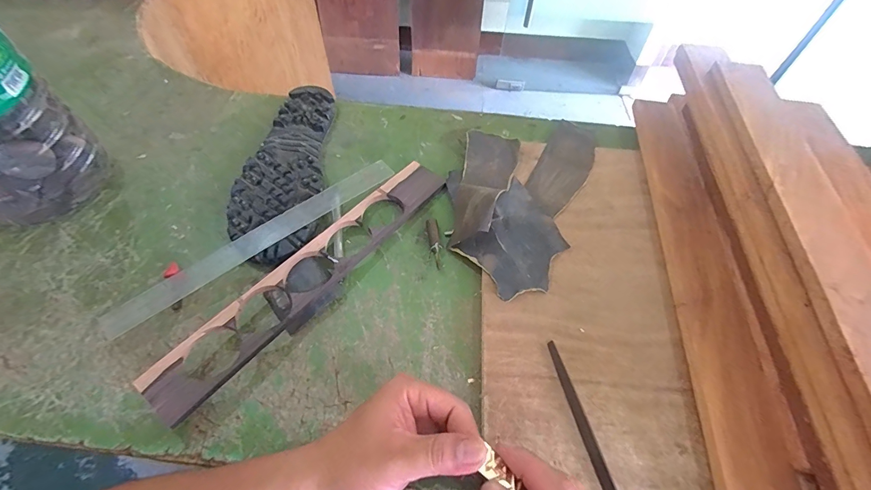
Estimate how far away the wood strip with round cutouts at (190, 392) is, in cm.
38.2
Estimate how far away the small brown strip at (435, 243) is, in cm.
41.1
